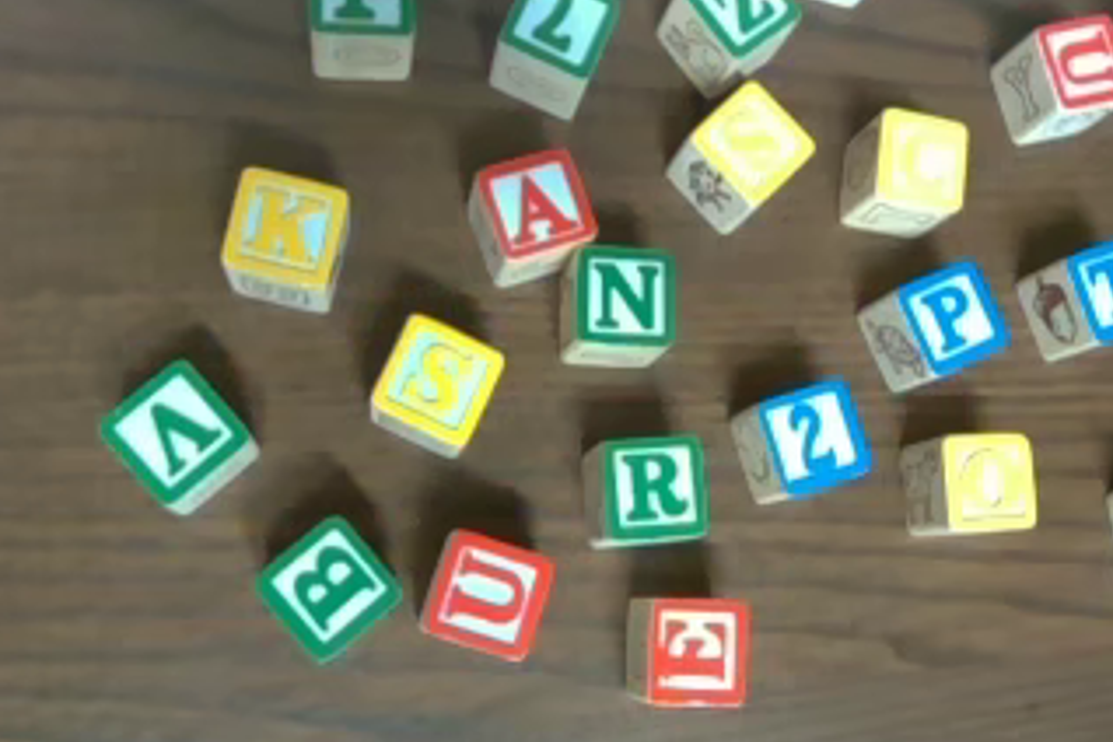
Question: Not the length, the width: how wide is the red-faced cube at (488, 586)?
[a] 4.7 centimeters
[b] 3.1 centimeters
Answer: [b]

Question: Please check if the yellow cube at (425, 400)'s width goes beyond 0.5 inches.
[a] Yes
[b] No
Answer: [a]

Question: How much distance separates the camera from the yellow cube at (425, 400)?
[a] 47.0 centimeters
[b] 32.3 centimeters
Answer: [b]

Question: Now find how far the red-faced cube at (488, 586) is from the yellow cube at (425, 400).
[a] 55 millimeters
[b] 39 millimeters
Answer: [a]

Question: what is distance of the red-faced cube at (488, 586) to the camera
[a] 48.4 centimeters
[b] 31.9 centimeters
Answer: [b]

